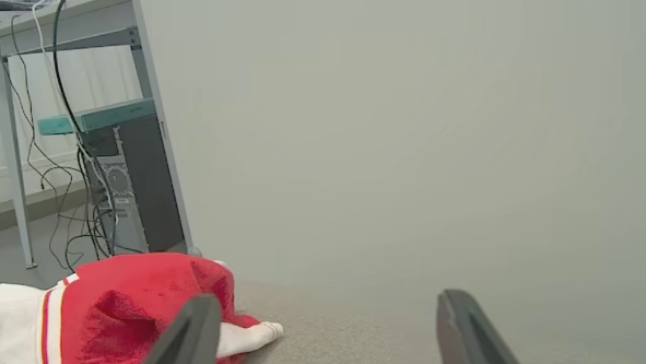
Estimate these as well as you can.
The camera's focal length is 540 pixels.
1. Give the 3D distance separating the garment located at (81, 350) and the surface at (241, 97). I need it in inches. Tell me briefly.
Best guess: 25.2 inches.
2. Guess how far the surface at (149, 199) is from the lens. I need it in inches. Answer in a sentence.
The depth is 63.4 inches.
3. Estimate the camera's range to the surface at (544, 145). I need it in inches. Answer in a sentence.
That's 24.5 inches.
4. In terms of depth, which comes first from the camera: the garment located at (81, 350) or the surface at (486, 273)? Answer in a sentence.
That would be the garment located at (81, 350).
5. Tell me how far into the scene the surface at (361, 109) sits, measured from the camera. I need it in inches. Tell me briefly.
Roughly 29.9 inches.
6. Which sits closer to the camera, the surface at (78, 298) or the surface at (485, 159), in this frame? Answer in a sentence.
That would be the surface at (78, 298).
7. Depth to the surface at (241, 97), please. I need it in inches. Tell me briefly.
About 35.2 inches from the camera.
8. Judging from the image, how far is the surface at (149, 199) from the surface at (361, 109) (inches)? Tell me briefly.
approx 40.7 inches
